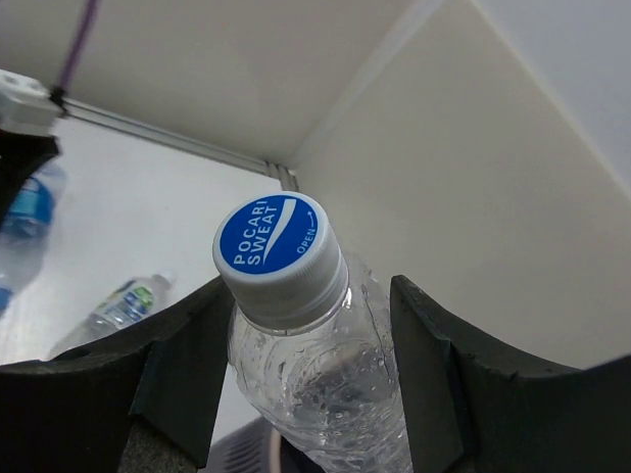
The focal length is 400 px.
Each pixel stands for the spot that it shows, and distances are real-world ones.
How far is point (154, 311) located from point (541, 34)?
710 millimetres

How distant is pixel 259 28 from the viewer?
749 millimetres

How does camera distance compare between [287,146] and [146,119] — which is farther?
[287,146]

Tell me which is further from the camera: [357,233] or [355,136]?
[355,136]

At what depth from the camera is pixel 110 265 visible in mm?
623

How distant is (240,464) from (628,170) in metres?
0.597

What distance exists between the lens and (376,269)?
766mm

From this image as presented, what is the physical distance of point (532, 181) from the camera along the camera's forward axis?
0.561m

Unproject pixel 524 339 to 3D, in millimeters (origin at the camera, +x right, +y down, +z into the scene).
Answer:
(281, 139, 528)

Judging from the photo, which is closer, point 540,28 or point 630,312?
point 630,312

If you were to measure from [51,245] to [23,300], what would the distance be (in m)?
0.091

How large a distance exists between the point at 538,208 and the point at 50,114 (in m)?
0.568

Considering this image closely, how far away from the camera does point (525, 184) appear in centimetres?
56.7

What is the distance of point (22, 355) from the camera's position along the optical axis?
49.7 centimetres

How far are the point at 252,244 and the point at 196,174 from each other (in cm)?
77.2

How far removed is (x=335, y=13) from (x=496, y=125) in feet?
1.249

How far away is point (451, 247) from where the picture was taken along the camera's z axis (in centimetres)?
64.3

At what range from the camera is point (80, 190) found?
2.164ft

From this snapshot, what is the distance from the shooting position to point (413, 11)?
0.787 meters

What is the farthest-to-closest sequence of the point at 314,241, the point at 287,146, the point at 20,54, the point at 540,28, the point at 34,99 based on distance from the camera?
the point at 287,146
the point at 20,54
the point at 540,28
the point at 34,99
the point at 314,241

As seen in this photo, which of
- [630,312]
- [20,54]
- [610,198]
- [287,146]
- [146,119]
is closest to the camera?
[630,312]

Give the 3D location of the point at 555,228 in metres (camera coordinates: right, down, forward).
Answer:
(0.323, -0.011, 0.524)

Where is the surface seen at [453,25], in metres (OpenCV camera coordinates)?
(0.254, -0.389, 0.719)
